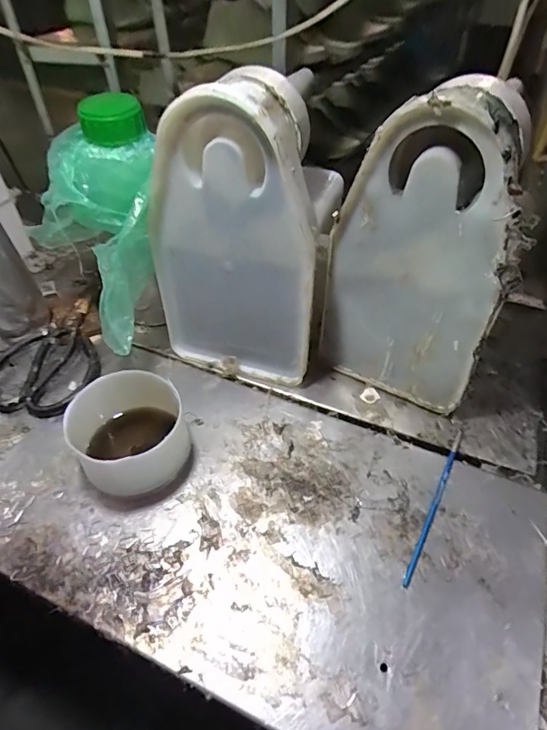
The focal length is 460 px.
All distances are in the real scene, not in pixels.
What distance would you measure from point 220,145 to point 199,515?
0.930 ft

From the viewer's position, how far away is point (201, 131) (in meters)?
0.33

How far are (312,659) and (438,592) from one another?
102 mm

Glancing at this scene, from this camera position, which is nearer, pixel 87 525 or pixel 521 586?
pixel 521 586

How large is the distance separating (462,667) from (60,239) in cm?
47.3

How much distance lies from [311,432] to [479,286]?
18.8 centimetres

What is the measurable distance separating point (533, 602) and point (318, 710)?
0.17 meters

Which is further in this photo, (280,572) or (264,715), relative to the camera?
(280,572)

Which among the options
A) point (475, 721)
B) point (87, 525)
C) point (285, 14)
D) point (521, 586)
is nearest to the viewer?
point (475, 721)

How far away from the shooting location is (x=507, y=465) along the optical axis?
402 mm

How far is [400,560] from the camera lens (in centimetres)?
34.3

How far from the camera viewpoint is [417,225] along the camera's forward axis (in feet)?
1.13

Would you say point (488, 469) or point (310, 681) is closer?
point (310, 681)

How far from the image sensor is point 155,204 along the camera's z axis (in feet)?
1.22

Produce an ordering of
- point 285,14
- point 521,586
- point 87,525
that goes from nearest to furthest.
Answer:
point 521,586 → point 87,525 → point 285,14

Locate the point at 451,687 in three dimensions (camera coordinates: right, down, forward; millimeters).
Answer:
(113, 204, 290)

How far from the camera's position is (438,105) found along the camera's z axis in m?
0.28

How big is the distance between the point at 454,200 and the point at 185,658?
0.36 metres

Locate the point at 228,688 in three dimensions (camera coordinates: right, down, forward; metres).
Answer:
(-0.029, 0.206, 0.293)

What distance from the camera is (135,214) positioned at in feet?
1.18

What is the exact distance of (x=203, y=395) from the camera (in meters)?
0.46

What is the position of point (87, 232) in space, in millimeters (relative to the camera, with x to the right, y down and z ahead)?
(-174, -124, 428)

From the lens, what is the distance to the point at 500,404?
1.441 ft
